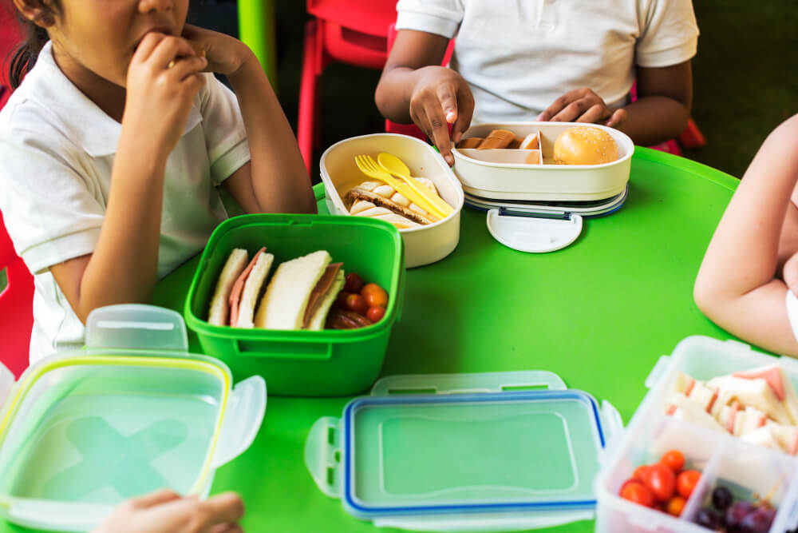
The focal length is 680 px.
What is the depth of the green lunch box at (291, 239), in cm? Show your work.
Edges: (184, 301), (401, 301)
Actual span ≈ 19.6 cm
Span in the image = 401 - 184 = 217 px
Depth = focal length × actual span / span in the image = 680 × 19.6 / 217 = 61.4 cm
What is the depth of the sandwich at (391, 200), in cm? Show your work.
Edges: (344, 197), (436, 191)
Actual span ≈ 11.1 cm
Span in the image = √((436 - 344)² + (197 - 191)²) = 92 px
Depth = focal length × actual span / span in the image = 680 × 11.1 / 92 = 82.0 cm
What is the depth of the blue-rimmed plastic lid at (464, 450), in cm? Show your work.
Edges: (310, 429), (622, 429)
Actual span ≈ 26.0 cm
Span in the image = 622 - 310 = 312 px
Depth = focal length × actual span / span in the image = 680 × 26.0 / 312 = 56.7 cm
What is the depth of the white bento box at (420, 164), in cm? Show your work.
Edges: (326, 198), (464, 198)
Actual span ≈ 17.8 cm
Span in the image = 464 - 326 = 138 px
Depth = focal length × actual span / span in the image = 680 × 17.8 / 138 = 87.7 cm
